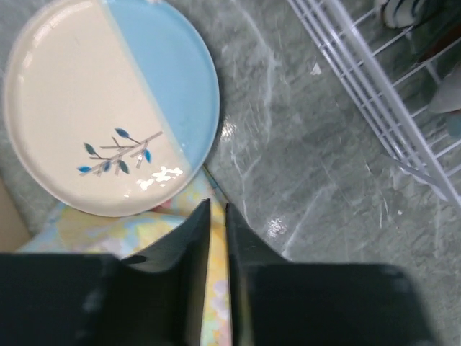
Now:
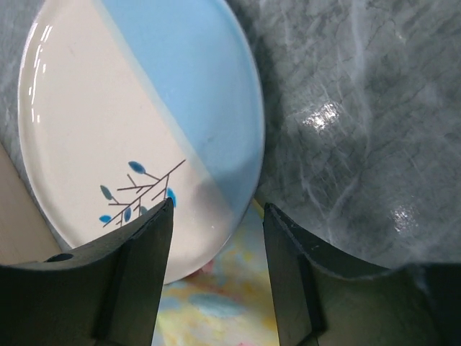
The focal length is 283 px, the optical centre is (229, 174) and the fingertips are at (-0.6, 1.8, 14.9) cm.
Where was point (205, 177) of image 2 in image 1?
[175, 145]
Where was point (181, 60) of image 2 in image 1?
[170, 69]
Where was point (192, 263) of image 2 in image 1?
[157, 200]
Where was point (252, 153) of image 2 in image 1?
[208, 136]
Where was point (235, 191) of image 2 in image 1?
[194, 155]
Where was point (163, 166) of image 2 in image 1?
[144, 135]
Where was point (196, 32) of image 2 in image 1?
[183, 55]
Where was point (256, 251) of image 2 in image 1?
[201, 193]
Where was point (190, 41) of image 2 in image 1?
[178, 59]
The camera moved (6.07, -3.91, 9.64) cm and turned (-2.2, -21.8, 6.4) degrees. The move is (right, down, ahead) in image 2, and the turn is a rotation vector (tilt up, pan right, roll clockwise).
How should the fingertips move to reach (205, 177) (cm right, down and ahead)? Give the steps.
In image 1: (175, 145)
Lens distortion: small
Without the rotation = (175, 145) rotated by (2.2, 21.8, -6.4) degrees = (280, 134)
Parallax in x = 280 - 205 = 75 px
Pixels from centre = 280 - 229 = 51 px
Depth = (focal length * move right - pixels from centre * move ahead) / parallax = (283 * 6.07 - 51 * 9.64) / 75 = (1717.81 - 491.64) / 75 = 1226.17 / 75 = 16.3 cm
Right of the camera = (x - centre x) * depth / focal length = (205 - 229) * 16.3 / 283 = -1.4 cm
Down from the camera = (y - centre y) * depth / focal length = (177 - 174) * 16.3 / 283 = 0.2 cm
Offset = (right, down, depth) - fingertips = (-1.4, 0.2, 16.3) - (-0.6, 1.8, 14.9) = (-0.8, -1.6, 1.4) cm
Is that point where the fingertips would close? no
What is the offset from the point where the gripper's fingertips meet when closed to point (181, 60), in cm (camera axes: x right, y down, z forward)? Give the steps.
In image 1: (170, 69)
Lens distortion: small
Without the rotation = (170, 69) rotated by (2.2, 21.8, -6.4) degrees = (267, 59)
Parallax in x = 267 - 181 = 86 px
Pixels from centre = 267 - 229 = 38 px
Depth = (focal length * move right - pixels from centre * move ahead) / parallax = (283 * 6.07 - 38 * 9.64) / 86 = (1717.81 - 366.32) / 86 = 1351.49 / 86 = 15.7 cm
Right of the camera = (x - centre x) * depth / focal length = (181 - 229) * 15.7 / 283 = -2.7 cm
Down from the camera = (y - centre y) * depth / focal length = (60 - 174) * 15.7 / 283 = -6.3 cm
Offset = (right, down, depth) - fingertips = (-2.7, -6.3, 15.7) - (-0.6, 1.8, 14.9) = (-2.1, -8.1, 0.8) cm
Is that point where the fingertips would close? no
